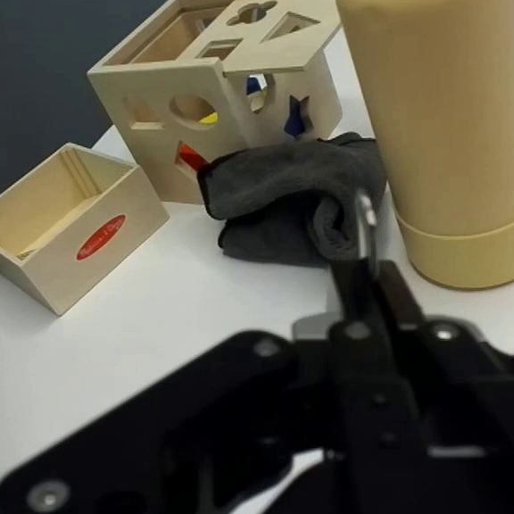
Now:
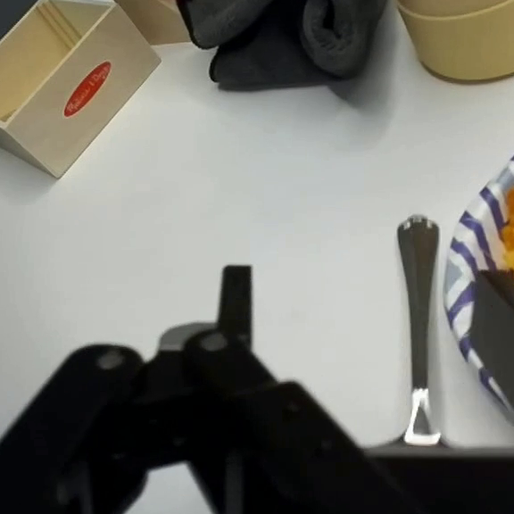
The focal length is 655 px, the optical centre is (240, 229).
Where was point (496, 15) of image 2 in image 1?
[480, 241]
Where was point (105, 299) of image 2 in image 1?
hidden
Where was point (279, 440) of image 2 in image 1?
on the gripper
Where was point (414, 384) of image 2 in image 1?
out of view
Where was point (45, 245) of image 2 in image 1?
[41, 382]
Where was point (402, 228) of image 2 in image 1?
hidden
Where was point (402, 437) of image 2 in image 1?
out of view
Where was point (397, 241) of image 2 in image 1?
hidden
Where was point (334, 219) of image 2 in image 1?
hidden
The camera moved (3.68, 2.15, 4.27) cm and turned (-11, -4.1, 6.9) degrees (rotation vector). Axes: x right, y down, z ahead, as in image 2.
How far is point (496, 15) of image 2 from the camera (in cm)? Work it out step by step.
Same point in image 1: (480, 241)
Lens distortion: small
With the camera's turn undone = (480, 241) rotated by (11, 4.1, -6.9) degrees = (532, 79)
Disparity in y = 79 − 15 = 64 px
Pixels from centre = 79 − 229 = -150 px
Depth = (focal length × move down − pixels from centre × move ahead) / disparity = (655 × 2.15 − (-150) × 4.27) / 64 = (1408.25 − (-640.5)) / 64 = 2048.75 / 64 = 32.0 cm
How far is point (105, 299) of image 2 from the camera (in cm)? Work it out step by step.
Same point in image 1: hidden, so can't triangulate
Estimated depth ≈ 41.3 cm
